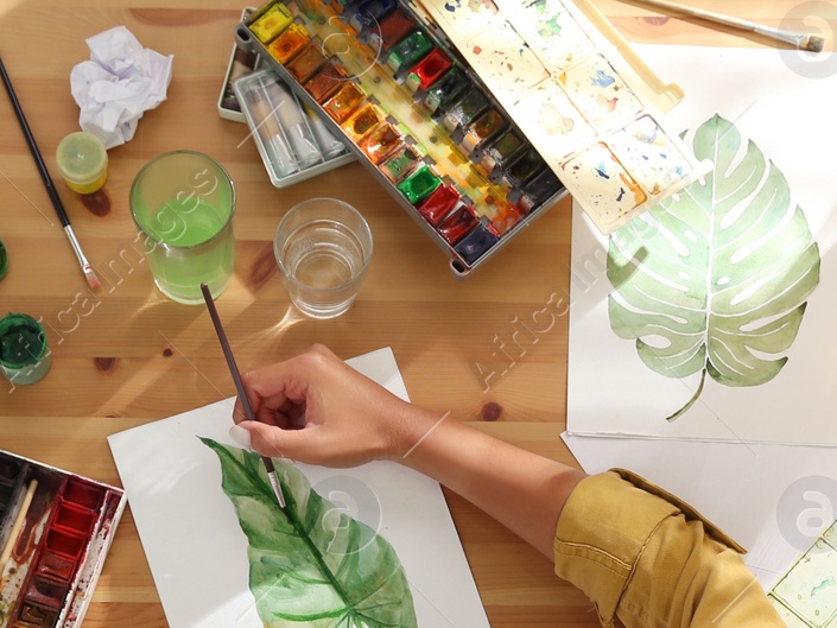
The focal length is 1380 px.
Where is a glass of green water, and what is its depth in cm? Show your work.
Position in the image: (185, 223)
Opposite edges: (176, 152), (198, 304)
Size in pixels = √((198 − 176)² + (304 − 152)²) = 154 px
Real size ≈ 10.4 cm
Depth = focal length × real size / size in pixels = 1380 × 10.4 / 154 = 93.2 cm
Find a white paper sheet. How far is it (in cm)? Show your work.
Position in the image: (832, 308)
Opposite edges: (696, 437), (798, 71)
Size in pixels = √((798 − 696)² + (437 − 71)²) = 380 px
Real size ≈ 26.8 cm
Depth = focal length × real size / size in pixels = 1380 × 26.8 / 380 = 97.3 cm
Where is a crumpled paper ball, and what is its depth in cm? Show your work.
Position in the image: (119, 86)
Opposite edges: (100, 138), (135, 36)
Size in pixels = √((135 − 100)² + (138 − 36)²) = 108 px
Real size ≈ 7.5 cm
Depth = focal length × real size / size in pixels = 1380 × 7.5 / 108 = 95.8 cm
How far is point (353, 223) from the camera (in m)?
0.952
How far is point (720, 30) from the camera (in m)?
1.025
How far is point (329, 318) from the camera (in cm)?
94.3
